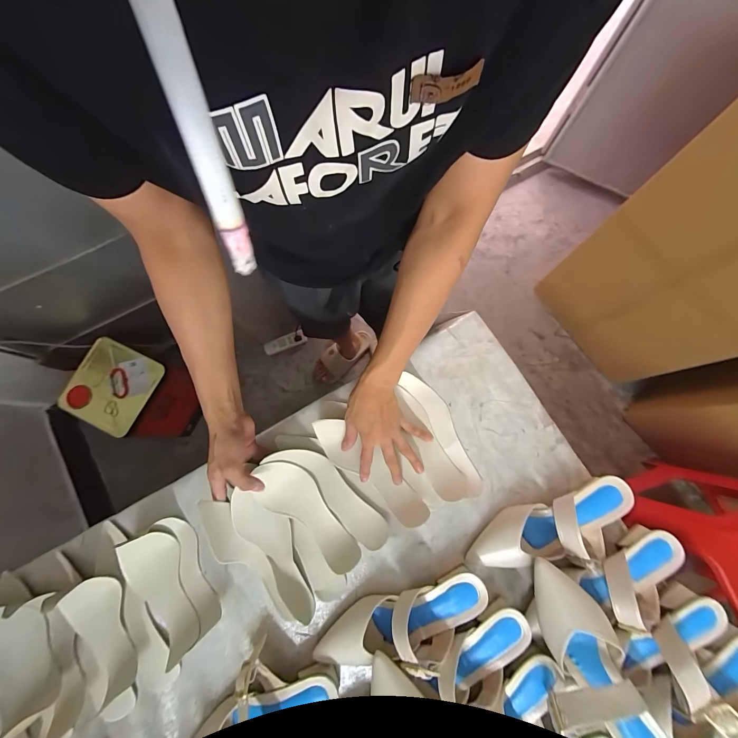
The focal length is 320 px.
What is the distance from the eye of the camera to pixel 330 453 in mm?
505

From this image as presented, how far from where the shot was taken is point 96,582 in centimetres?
45.1

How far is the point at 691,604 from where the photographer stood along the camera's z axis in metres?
0.43

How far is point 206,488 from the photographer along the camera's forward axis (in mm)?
497

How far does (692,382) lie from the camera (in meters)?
1.28

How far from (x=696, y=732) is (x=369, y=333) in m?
1.13

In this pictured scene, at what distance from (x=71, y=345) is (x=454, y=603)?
3.771ft

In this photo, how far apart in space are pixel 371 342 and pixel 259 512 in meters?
0.87

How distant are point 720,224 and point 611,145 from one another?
59.3 cm

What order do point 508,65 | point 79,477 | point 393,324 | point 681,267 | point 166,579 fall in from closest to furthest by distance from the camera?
point 508,65, point 393,324, point 166,579, point 681,267, point 79,477

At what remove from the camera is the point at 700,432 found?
1.20 m

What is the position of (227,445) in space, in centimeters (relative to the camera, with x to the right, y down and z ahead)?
(-18.0, 9.8, 40.3)

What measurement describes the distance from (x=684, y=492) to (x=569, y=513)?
1.16m

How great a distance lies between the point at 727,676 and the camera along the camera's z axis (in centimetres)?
41.7

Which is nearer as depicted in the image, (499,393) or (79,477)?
(499,393)

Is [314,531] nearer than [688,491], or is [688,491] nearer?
[314,531]

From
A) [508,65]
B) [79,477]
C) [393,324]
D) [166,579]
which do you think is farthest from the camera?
[79,477]

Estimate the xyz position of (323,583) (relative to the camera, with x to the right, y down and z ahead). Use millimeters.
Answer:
(-68, 322, 476)

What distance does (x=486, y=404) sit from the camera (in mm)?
531

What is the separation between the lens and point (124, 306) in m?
0.86

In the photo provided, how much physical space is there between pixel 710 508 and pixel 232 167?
163.9 centimetres

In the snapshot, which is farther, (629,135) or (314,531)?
(629,135)

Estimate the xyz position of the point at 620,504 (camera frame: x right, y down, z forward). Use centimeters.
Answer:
(36.2, 19.5, 45.5)
